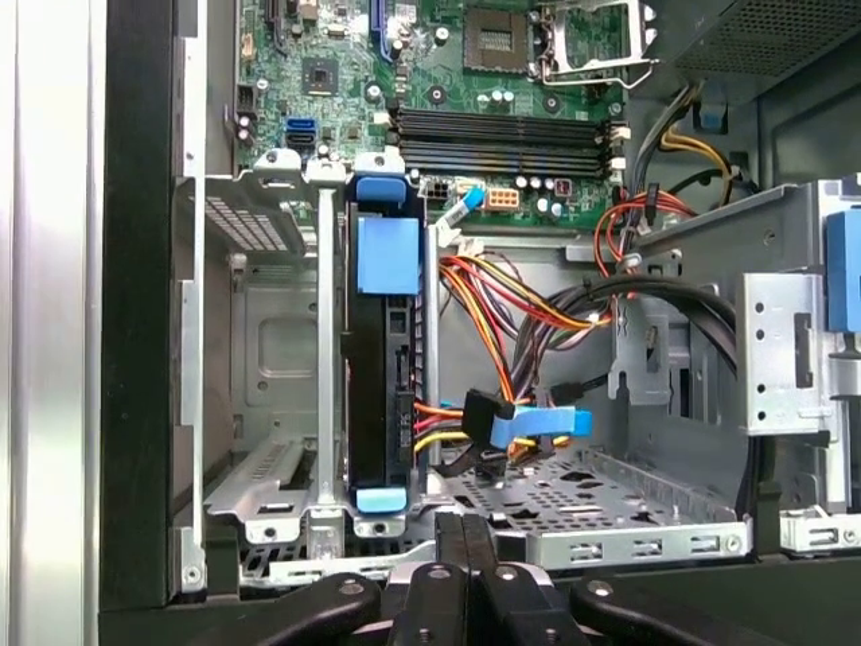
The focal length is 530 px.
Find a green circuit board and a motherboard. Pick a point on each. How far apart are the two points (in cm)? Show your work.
Green circuit board: at (312, 67), depth ≈ 31.8 cm
Motherboard: at (435, 80), depth ≈ 33.0 cm
Gap in the image plane ≈ 7.4 cm
Depth gap = 33.0 - 31.8 = 1.2 cm
Straight-line distance = √(gap in the image plane² + depth gap²) = √(7.4² + 1.2²) = 7.5 cm
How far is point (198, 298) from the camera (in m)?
0.164
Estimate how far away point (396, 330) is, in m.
0.187
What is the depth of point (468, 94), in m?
0.333
